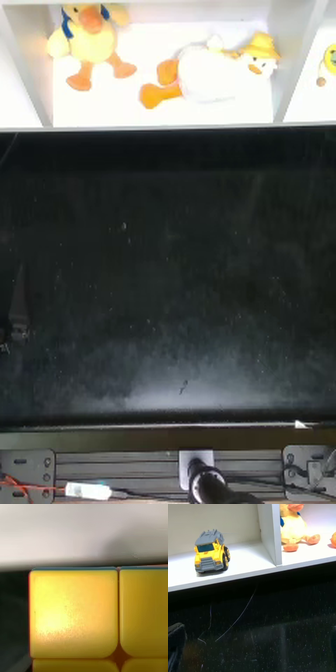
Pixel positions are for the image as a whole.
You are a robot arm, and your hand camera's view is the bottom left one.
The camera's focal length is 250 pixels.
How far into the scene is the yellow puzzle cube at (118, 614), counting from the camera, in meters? About 0.071 m.
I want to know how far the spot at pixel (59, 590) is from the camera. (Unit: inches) 2.8 in or so.
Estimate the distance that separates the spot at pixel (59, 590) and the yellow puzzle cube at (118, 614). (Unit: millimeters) About 18 mm.
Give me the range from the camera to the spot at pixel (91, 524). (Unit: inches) About 7.2 in.
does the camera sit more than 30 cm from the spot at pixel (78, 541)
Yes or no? No
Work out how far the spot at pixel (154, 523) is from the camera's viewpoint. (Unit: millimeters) 180 mm.
